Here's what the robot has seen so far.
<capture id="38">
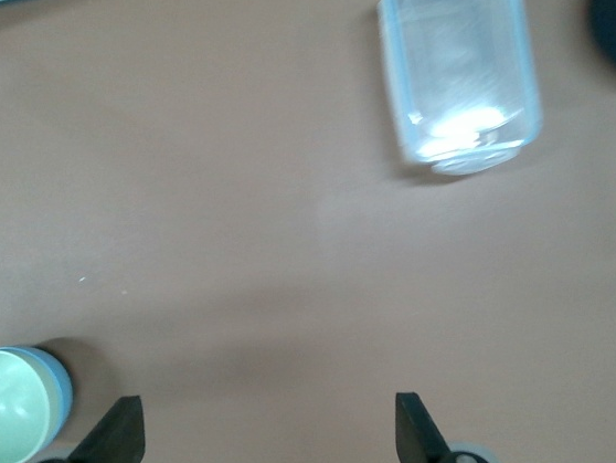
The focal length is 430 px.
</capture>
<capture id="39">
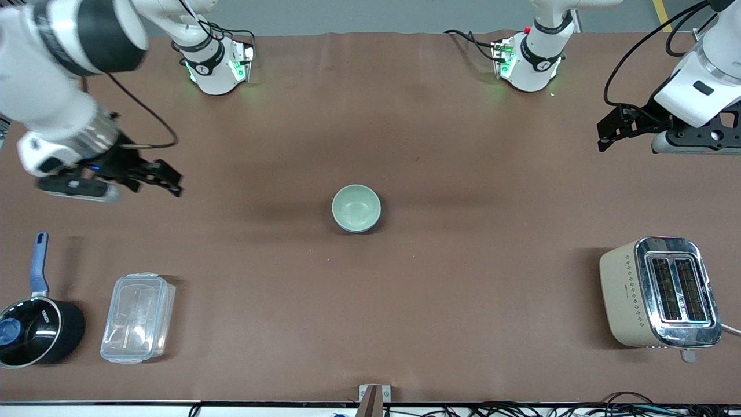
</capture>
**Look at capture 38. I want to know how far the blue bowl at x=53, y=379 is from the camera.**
19.1 inches

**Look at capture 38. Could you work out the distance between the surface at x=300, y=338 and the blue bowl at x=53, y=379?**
11.6 inches

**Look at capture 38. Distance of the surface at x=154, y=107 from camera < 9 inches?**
no

